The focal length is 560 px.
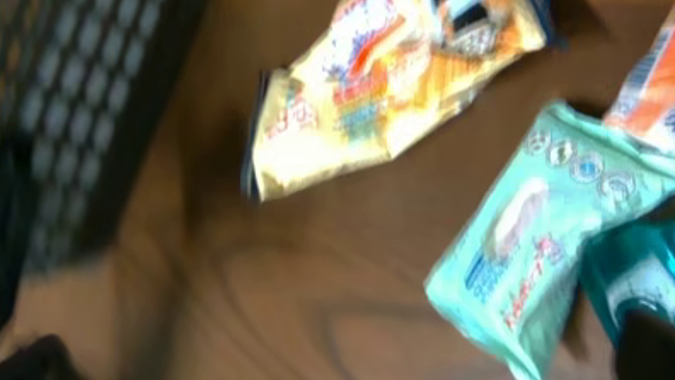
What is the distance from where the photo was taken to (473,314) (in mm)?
257

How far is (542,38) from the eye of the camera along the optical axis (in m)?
0.25

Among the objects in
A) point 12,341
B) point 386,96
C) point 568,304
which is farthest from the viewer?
point 12,341

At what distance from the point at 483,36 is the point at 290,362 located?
0.23 m

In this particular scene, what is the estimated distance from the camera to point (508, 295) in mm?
244

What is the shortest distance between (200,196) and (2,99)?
164mm

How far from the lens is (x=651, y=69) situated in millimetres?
223

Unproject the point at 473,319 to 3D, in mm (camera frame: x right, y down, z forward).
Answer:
(62, 59, 258)

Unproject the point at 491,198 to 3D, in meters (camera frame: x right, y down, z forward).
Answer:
(0.074, 0.004, 0.268)

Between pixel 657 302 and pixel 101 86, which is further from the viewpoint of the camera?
pixel 101 86

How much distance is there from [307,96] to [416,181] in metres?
0.08

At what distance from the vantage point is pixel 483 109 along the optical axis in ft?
1.03

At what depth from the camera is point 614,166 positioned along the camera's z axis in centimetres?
23.1

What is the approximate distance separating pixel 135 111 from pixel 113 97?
0.086 ft

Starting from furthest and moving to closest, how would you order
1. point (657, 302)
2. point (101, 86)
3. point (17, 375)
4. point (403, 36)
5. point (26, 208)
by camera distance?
point (101, 86) > point (403, 36) > point (26, 208) > point (657, 302) > point (17, 375)

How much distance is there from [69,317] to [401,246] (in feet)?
1.24

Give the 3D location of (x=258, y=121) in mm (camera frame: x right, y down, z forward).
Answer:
(-53, -45, 365)

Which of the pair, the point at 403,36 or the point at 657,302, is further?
the point at 403,36

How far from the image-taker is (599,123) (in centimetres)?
27.2

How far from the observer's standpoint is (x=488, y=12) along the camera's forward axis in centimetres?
26.4

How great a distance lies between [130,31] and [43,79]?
0.08 m

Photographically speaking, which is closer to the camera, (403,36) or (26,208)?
(26,208)

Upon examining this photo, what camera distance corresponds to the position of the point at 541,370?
0.774 feet
